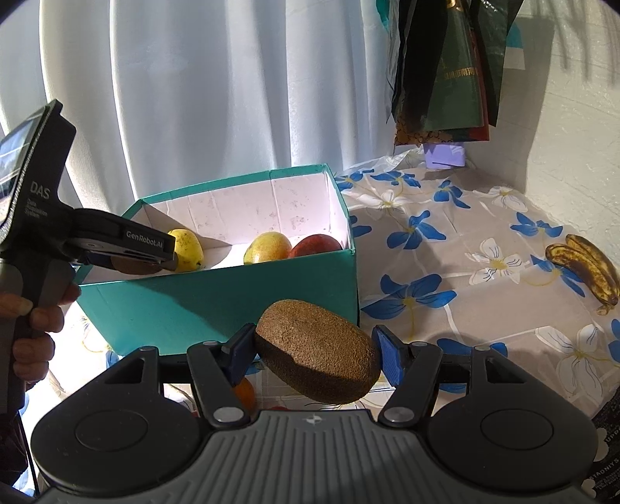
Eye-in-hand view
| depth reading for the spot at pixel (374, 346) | 0.12 m. |
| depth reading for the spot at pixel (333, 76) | 0.49 m. |
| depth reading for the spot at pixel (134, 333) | 0.25 m. |
